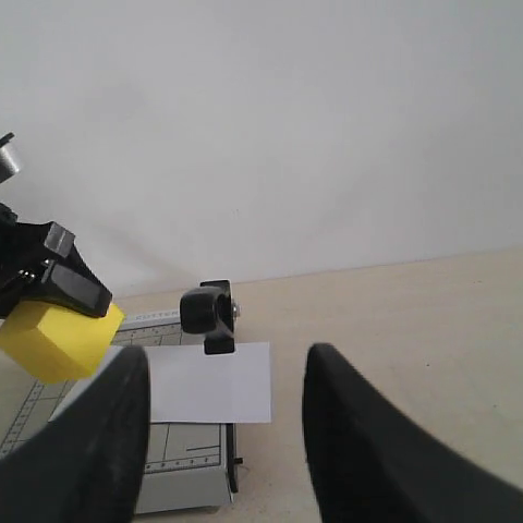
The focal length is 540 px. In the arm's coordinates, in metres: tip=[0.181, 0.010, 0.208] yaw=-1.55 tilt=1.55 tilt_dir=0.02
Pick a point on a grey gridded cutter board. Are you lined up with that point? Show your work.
Grey gridded cutter board: at (185, 476)
Spot straight below the gripper: below the picture
Gap right in the picture: about -0.056 m
Gap up in the picture: about 0.184 m
Picture right, in the arm's axes = (cos(yaw), sin(yaw)) = (cos(-1.55), sin(-1.55)) = (0.021, -1.000)
Picture up, in the arm's axes = (-sin(yaw), cos(yaw)) = (1.000, 0.021)
Move = gap right * picture right + gap up * picture up = -0.056 * (0.021, -1.000) + 0.184 * (1.000, 0.021) = (0.183, 0.060) m
New position = tip + move = (0.181, 0.010) + (0.183, 0.060) = (0.364, 0.070) m
Length of the move = sqrt(0.183^2 + 0.060^2) = 0.193 m
Lined up (within 0.02 m)? 0.193 >= 0.02, so no
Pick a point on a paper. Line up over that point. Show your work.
Paper: at (198, 387)
Spot straight below the gripper: below the picture
Gap right in the picture: about -0.051 m
Gap up in the picture: about 0.278 m
Picture right, in the arm's axes = (cos(yaw), sin(yaw)) = (cos(-1.55), sin(-1.55)) = (0.021, -1.000)
Picture up, in the arm's axes = (-sin(yaw), cos(yaw)) = (1.000, 0.021)
Move = gap right * picture right + gap up * picture up = -0.051 * (0.021, -1.000) + 0.278 * (1.000, 0.021) = (0.277, 0.057) m
New position = tip + move = (0.181, 0.010) + (0.277, 0.057) = (0.458, 0.067) m
Length of the move = sqrt(0.277^2 + 0.057^2) = 0.283 m
Lined up to begin with (within 0.02 m)? 0.283 >= 0.02, so no
